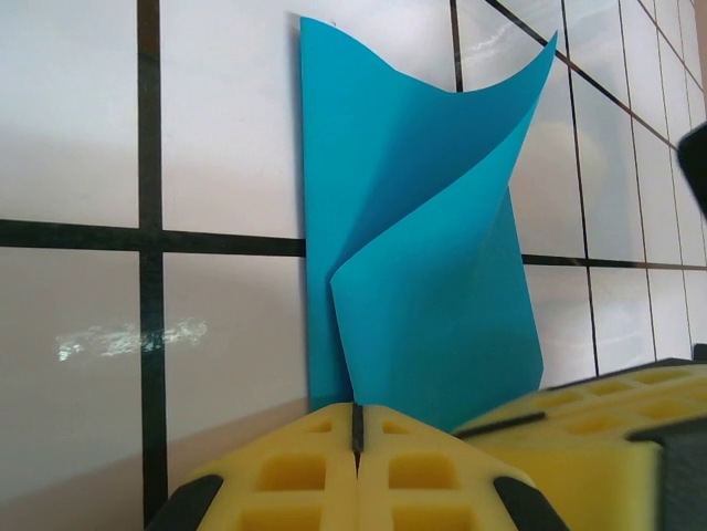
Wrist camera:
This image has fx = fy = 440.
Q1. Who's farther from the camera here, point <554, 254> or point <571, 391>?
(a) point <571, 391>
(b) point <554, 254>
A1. b

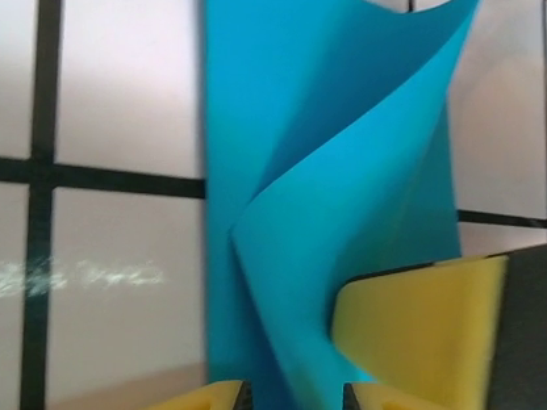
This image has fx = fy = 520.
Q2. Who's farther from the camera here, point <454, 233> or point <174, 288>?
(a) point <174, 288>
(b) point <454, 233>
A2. b

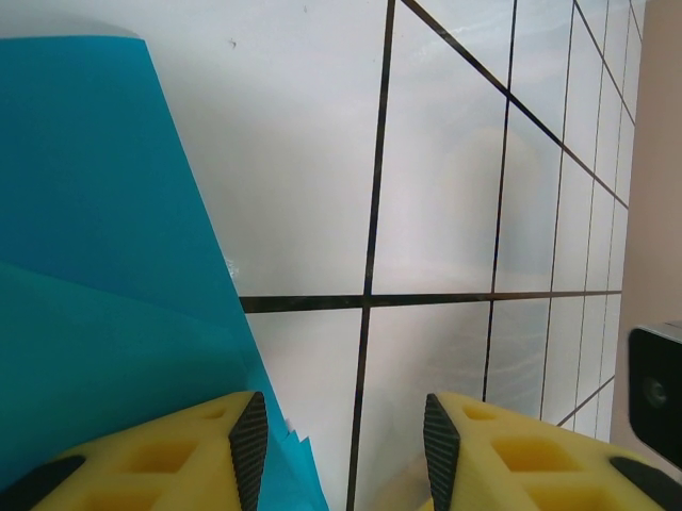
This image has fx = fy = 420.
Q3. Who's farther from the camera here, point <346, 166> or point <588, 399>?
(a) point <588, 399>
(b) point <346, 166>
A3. a

